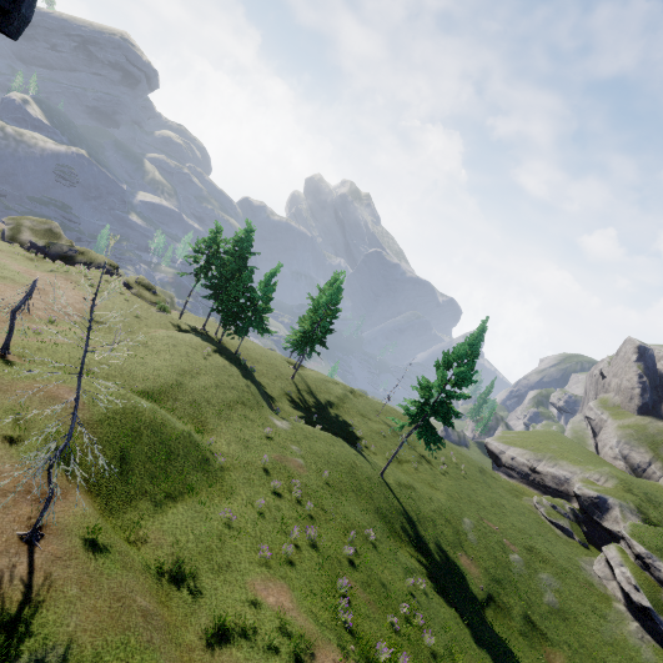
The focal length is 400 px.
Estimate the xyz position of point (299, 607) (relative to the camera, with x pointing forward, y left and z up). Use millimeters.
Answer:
(15477, 1298, -10882)

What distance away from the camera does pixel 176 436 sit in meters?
20.4

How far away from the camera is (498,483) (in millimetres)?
48757

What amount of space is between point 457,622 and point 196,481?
58.3 ft

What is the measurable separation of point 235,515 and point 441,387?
17.6 m

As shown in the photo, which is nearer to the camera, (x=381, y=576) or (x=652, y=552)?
(x=381, y=576)

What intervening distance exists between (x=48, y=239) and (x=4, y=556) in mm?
58295

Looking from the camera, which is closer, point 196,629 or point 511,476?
point 196,629

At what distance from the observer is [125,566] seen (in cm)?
1280

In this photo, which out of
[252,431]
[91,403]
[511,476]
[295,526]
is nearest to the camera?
[91,403]

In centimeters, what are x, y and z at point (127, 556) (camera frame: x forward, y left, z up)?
(1328, 695, -767)

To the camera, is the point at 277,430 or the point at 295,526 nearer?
the point at 295,526

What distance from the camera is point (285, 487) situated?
2371 centimetres

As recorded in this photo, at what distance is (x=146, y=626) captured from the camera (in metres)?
11.4

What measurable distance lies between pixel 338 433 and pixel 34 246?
4615cm

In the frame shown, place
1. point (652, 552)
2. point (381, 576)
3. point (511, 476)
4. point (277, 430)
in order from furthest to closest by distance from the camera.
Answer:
point (511, 476) > point (652, 552) > point (277, 430) > point (381, 576)

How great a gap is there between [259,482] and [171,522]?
6736 mm

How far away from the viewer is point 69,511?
13.2 meters

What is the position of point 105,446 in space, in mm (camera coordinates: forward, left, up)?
(17093, 9884, -5030)

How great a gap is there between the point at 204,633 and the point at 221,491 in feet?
26.2

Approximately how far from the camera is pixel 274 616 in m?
14.4

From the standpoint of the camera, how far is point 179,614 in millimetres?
12990

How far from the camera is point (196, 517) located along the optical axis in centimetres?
1746
